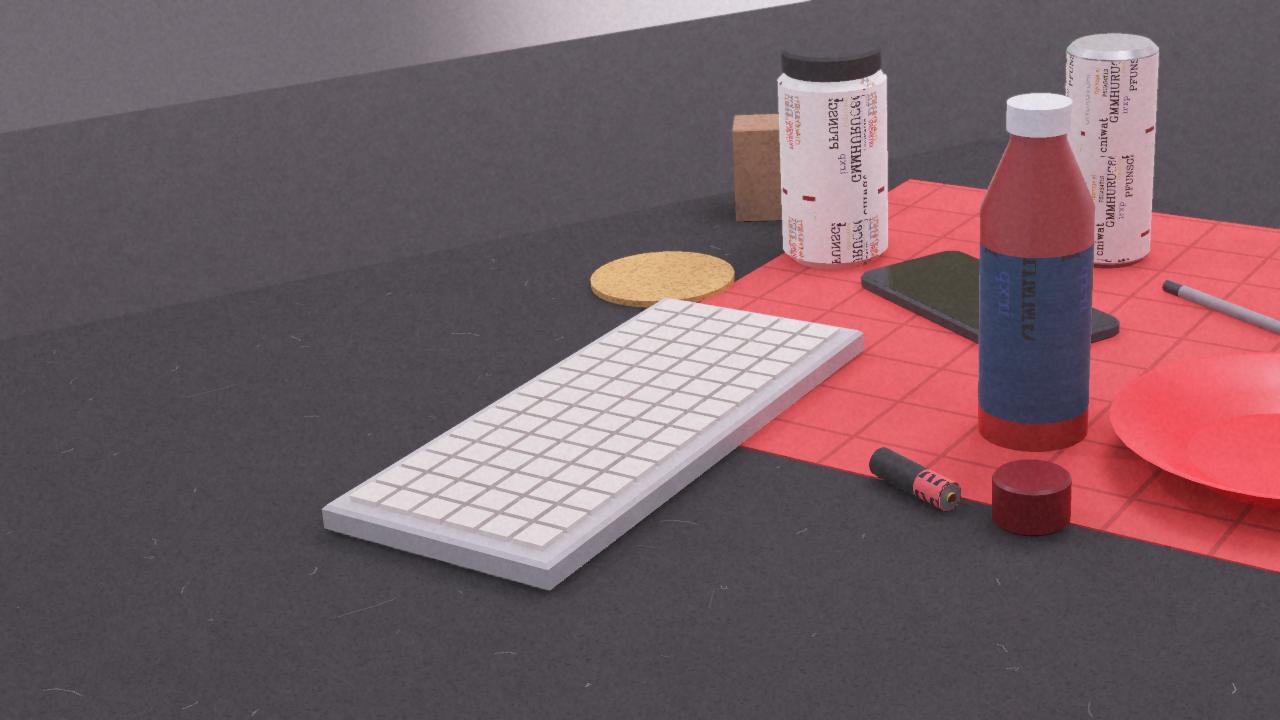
Distance of the battery located at [915, 479] relative to the can located at [1115, 138]?
about 339 millimetres
how far apart the keyboard located at [593, 441] and the cylinder located at [1031, 497]
about 216 millimetres
Compare the depth of the battery located at [915, 479] and the can located at [1115, 138]. Which is farther?
the can
From where this photo was taken, how far away is the keyboard located at [593, 441]?
about 926 millimetres
How far away does the cylinder located at [1031, 497] sit from the point where this was shot?
about 837 millimetres
What is the distance between the camera and the point at [77, 331]?
about 1161 millimetres
The point at [1035, 167] is how far from the camera?
about 880 millimetres
